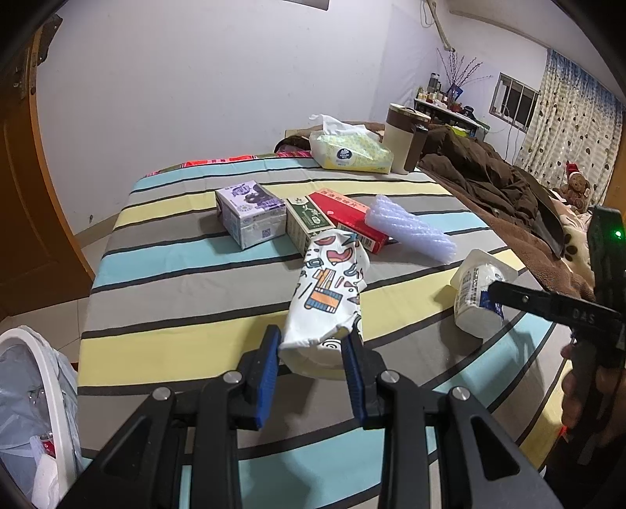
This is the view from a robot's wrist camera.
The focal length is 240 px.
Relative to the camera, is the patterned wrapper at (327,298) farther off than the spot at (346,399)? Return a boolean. False
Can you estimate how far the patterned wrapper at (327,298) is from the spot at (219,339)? 91 millimeters
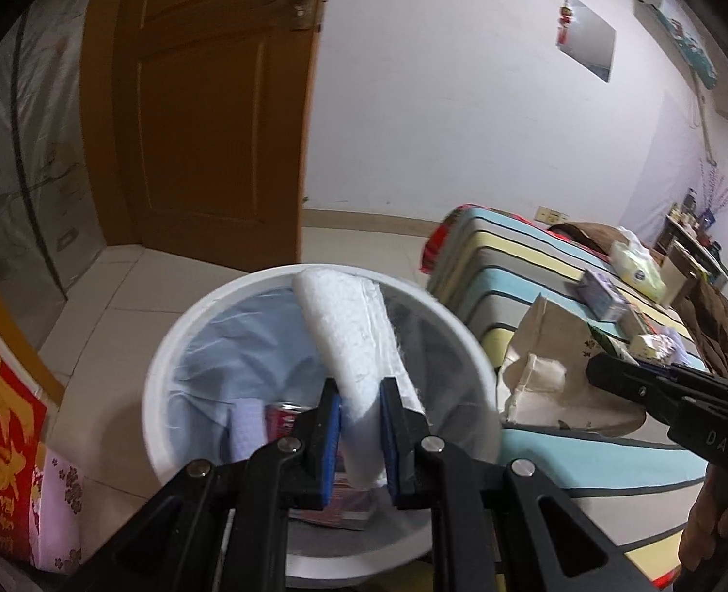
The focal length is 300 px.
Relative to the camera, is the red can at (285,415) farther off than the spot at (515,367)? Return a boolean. True
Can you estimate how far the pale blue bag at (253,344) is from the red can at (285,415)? 71 millimeters
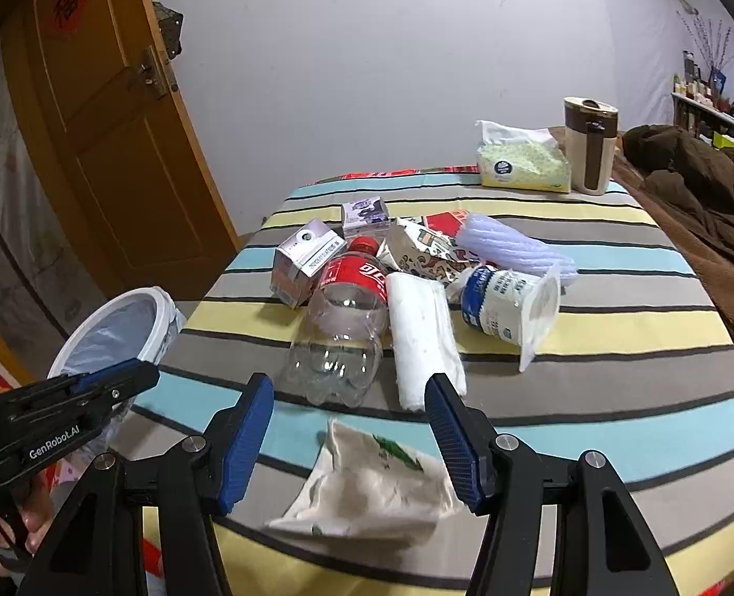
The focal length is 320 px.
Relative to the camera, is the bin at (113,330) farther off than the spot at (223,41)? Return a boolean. False
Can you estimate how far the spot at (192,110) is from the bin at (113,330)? 1121 millimeters
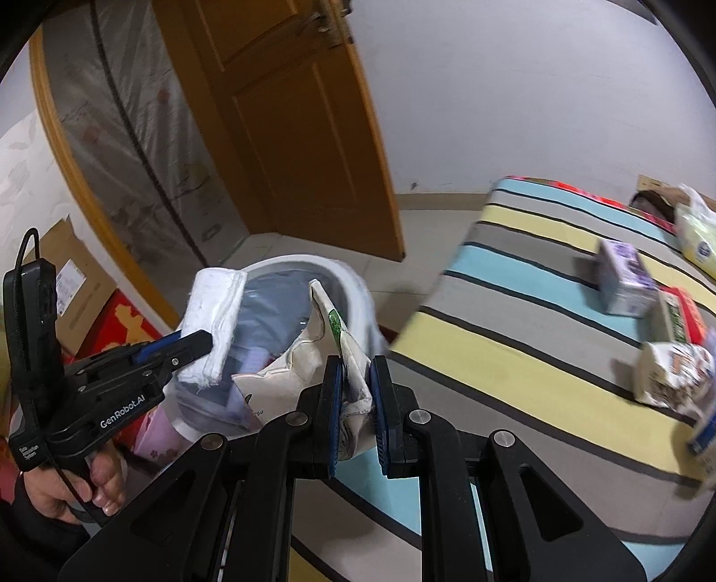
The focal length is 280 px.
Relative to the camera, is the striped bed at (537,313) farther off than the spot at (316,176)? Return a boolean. False
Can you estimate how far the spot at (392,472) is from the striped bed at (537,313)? 195 millimeters
